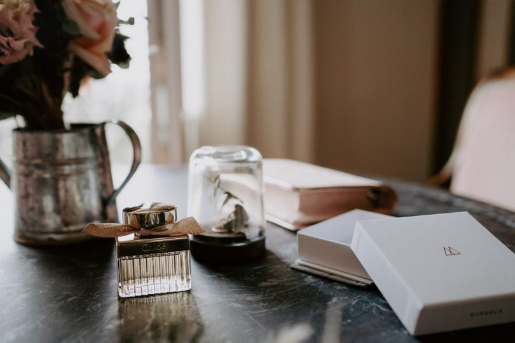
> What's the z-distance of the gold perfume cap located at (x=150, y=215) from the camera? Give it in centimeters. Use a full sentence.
From the lens, the gold perfume cap located at (x=150, y=215) is about 68.9cm away.
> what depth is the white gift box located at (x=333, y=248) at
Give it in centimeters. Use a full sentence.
The z-distance from the camera to the white gift box located at (x=333, y=248) is 73.4cm.
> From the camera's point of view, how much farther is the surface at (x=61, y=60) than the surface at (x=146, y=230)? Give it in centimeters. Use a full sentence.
The depth gap between the surface at (x=146, y=230) and the farther surface at (x=61, y=60) is 10.8cm.
